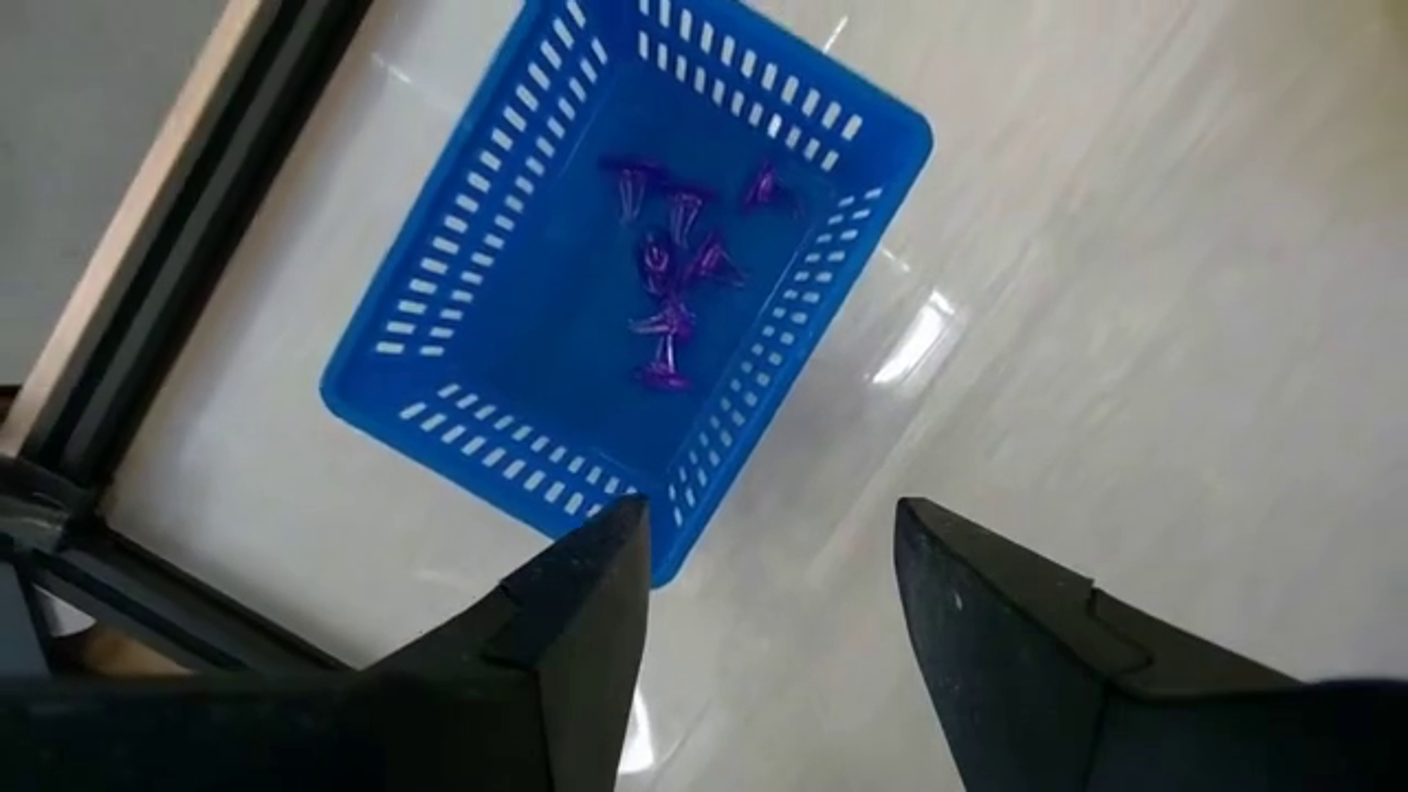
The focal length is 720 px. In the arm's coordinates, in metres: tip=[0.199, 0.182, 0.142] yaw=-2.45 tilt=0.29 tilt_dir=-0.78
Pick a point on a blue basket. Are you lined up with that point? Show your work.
Blue basket: at (487, 359)
Where the gripper would land: (757, 453)
Error right in the image ≈ -0.093 m
Error up in the image ≈ 0.026 m
Image right, in the arm's axes = (cos(yaw), sin(yaw)) = (cos(-2.45), sin(-2.45)) = (-0.770, -0.638)
Image up, in the arm's axes = (-sin(yaw), cos(yaw)) = (0.638, -0.770)
Move = error right × image right + error up × image up = -0.093 × (-0.770, -0.638) + 0.026 × (0.638, -0.770) = (0.088, 0.039) m
Goal = tip + move = (0.199, 0.182) + (0.088, 0.039) = (0.287, 0.221) m
Distance to move = √(0.088² + 0.039²) = 0.096 m
Lined up (within 0.02 m)? 0.096 ≥ 0.02, so no
